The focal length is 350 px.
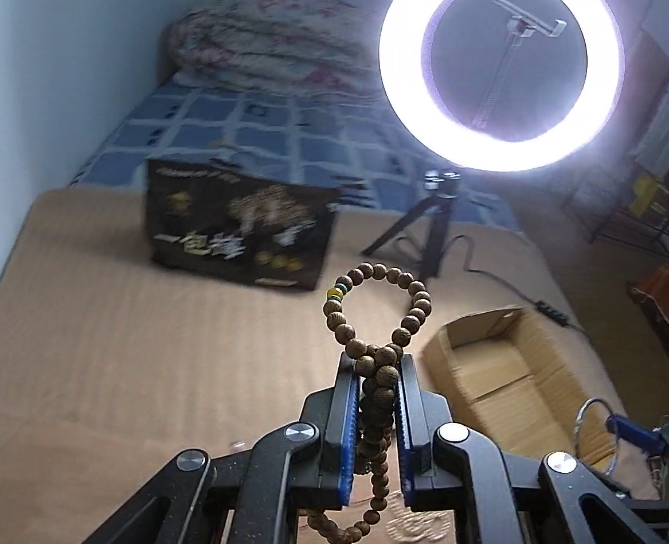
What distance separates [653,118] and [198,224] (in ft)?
6.911

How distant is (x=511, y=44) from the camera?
26.6 cm

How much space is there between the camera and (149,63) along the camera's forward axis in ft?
2.553

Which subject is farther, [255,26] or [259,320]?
[255,26]

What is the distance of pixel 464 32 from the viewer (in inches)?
10.51

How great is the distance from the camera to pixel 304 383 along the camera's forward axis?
0.371m

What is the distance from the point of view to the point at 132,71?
683mm

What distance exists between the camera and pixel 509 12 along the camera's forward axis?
23.8 cm

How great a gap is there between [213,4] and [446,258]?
938 mm

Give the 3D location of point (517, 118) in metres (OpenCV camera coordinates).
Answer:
(0.196, -0.170, 0.322)

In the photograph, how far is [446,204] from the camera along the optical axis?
41.1 cm

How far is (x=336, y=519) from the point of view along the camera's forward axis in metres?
0.270

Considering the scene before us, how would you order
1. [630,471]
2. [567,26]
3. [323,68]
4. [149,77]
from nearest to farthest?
1. [567,26]
2. [630,471]
3. [149,77]
4. [323,68]

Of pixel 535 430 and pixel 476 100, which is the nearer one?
pixel 476 100

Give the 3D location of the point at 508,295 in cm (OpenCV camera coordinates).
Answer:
(30.2, 4.1, 56.4)

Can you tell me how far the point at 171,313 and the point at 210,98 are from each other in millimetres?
743

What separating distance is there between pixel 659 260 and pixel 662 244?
1.867 feet
